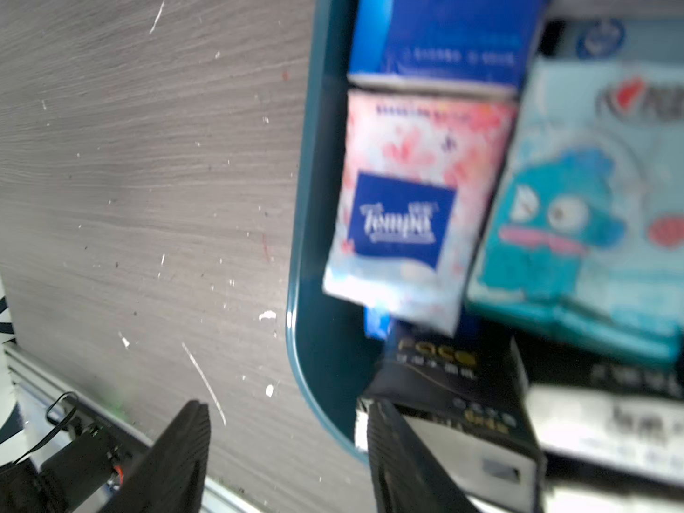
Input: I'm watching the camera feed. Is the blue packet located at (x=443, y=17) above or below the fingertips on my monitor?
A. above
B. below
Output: A
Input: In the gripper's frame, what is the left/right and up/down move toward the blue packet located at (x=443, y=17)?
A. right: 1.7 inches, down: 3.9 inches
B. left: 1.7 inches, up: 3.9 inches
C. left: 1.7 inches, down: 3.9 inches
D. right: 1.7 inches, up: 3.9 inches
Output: D
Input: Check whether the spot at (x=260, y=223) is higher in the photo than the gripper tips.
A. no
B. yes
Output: B
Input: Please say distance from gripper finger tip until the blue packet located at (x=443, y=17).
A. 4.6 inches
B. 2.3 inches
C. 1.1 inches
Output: A
